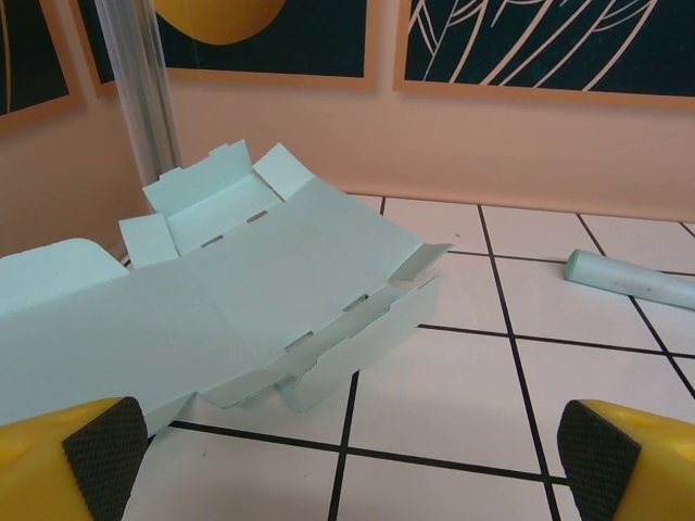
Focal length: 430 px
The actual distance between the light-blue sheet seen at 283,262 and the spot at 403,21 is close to 263 millimetres.
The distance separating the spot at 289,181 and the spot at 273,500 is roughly 271 millimetres.
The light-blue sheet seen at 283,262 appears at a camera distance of 327 millimetres.
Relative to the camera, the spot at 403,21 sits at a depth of 406 millimetres.
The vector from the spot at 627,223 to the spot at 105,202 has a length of 521 millimetres.
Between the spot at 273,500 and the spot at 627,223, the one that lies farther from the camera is the spot at 627,223.
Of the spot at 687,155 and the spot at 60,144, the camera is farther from the spot at 687,155.
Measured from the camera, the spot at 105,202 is 427 millimetres away.
